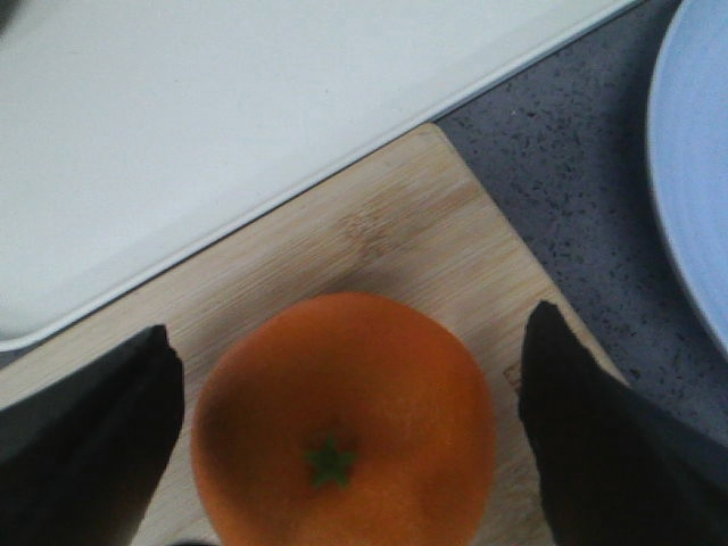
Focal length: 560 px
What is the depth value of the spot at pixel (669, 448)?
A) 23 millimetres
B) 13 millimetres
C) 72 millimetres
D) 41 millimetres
C)
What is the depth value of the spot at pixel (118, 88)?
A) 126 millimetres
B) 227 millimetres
B)
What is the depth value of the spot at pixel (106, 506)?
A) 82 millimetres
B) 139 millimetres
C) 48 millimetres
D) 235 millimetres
A)
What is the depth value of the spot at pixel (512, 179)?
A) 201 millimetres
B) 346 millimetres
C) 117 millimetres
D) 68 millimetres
A)
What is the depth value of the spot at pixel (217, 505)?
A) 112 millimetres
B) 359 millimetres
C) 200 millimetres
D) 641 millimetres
A)
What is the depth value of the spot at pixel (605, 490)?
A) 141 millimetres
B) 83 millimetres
B)
